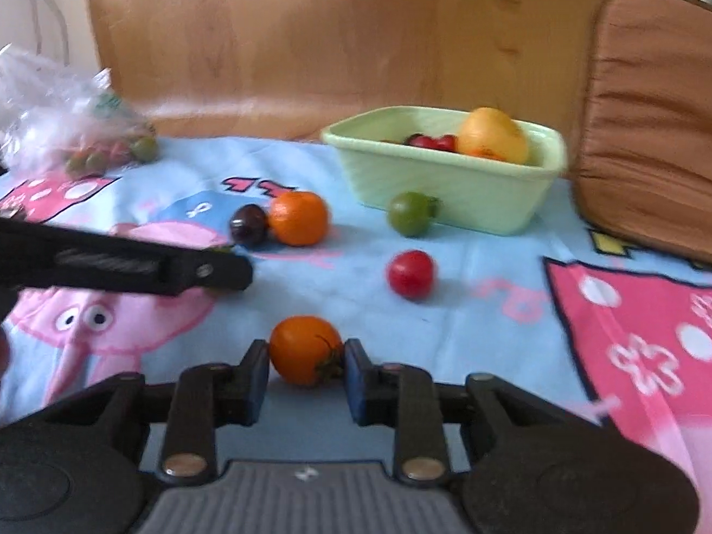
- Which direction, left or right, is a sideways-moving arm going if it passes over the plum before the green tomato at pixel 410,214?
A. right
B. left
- A
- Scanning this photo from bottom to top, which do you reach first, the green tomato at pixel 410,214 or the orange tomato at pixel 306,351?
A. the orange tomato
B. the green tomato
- A
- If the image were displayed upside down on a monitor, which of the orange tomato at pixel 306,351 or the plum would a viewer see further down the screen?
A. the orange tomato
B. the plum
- B
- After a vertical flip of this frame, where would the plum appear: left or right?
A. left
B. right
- A
